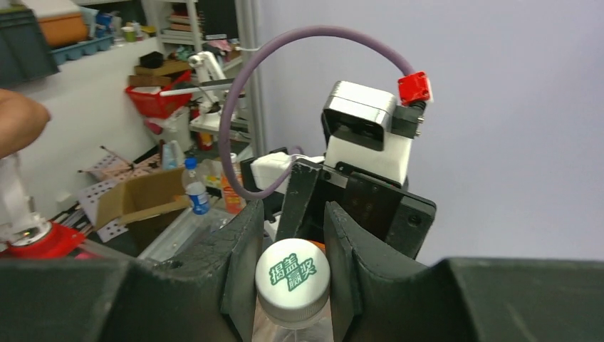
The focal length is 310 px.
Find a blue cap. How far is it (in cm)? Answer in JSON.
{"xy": [189, 162], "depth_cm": 82.3}
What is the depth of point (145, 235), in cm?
119.9
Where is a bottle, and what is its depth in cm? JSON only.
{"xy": [194, 185], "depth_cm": 86.3}
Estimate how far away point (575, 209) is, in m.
0.571
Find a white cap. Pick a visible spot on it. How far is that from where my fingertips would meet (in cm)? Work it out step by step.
Where the fingertips would meet: pixel (293, 208), depth ~ 14.9 cm
White cap: pixel (292, 267), depth ~ 12.0 cm
Forward = object depth - fingertip depth = 12.0 - 14.9 = -2.9 cm
Right of the fingertips ~ 0.0 cm
Down from the fingertips ~ 1.9 cm
Distance = sqrt(forward**2 + right**2 + down**2) = sqrt((-2.9)**2 + 0.0**2 + 1.9**2) = 3.5 cm
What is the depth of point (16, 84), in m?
1.662
